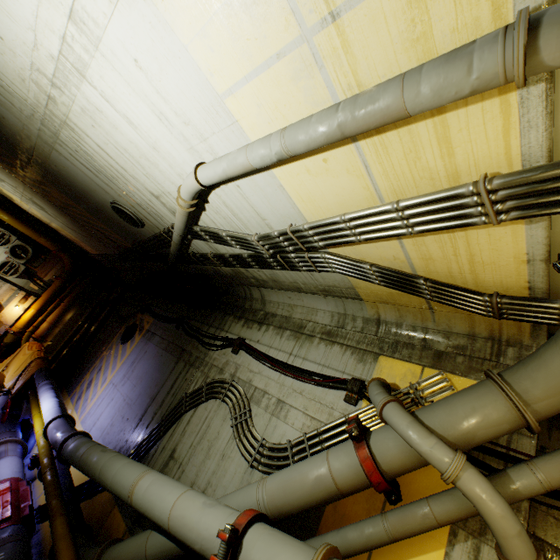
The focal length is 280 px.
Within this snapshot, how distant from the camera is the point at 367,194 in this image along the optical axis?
2.77 m

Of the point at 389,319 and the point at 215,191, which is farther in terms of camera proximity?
the point at 389,319

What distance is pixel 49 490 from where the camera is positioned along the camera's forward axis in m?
5.43

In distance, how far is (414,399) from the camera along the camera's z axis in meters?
3.73

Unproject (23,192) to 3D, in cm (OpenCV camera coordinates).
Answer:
(-930, -315, 1014)

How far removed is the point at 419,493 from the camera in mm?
3191

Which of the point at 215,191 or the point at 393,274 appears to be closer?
the point at 393,274

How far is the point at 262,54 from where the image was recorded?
2109mm

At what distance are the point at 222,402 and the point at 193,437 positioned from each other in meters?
0.87

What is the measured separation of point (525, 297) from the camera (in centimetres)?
286

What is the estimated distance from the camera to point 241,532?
9.31 ft

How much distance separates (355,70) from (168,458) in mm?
6849

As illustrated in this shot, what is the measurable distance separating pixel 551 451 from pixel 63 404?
10.1 m

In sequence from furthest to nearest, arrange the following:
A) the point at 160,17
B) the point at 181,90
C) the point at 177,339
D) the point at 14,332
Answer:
1. the point at 14,332
2. the point at 177,339
3. the point at 181,90
4. the point at 160,17

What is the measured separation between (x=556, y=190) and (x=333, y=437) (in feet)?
12.3

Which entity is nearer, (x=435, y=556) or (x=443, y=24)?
(x=443, y=24)

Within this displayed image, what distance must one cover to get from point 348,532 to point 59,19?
6.02 meters

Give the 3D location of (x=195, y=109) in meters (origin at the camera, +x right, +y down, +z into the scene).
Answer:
(-0.87, -1.75, 2.89)

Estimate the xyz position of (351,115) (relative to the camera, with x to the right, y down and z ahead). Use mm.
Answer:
(485, -1122, 1904)

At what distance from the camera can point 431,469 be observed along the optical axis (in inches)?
128

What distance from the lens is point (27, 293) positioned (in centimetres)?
1335

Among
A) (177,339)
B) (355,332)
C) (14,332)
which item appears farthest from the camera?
(14,332)

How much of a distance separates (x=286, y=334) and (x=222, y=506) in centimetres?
306
